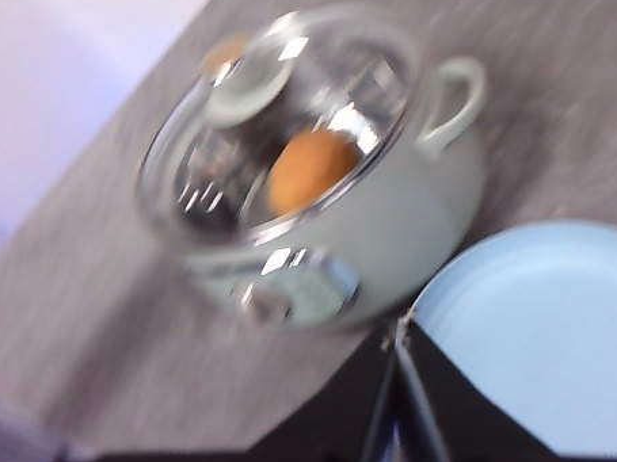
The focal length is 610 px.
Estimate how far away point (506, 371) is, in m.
0.392
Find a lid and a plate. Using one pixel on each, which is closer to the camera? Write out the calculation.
Lid: pixel (288, 114), depth ≈ 53.9 cm
Plate: pixel (578, 324), depth ≈ 39.0 cm
Compare the depths: 39.0 < 53.9
Closer to the camera: plate
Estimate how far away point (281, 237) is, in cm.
36.8
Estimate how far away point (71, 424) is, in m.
0.546
